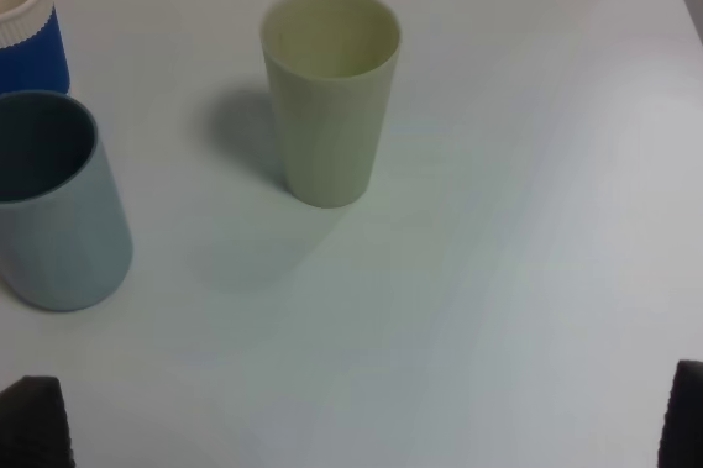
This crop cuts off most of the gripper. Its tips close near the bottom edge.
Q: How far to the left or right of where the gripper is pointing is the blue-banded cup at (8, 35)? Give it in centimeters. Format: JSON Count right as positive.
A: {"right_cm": -19.2}
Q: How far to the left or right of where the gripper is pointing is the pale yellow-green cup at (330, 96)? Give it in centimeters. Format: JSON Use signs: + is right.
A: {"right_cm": -1.2}
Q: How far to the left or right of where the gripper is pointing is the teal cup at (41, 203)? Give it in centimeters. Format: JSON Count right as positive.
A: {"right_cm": -13.4}
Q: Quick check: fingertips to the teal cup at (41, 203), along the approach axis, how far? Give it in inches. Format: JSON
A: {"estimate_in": 8.0}
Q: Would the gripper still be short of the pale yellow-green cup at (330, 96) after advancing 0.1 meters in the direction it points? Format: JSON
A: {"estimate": true}
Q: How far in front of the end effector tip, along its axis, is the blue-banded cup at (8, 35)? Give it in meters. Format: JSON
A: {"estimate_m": 0.334}
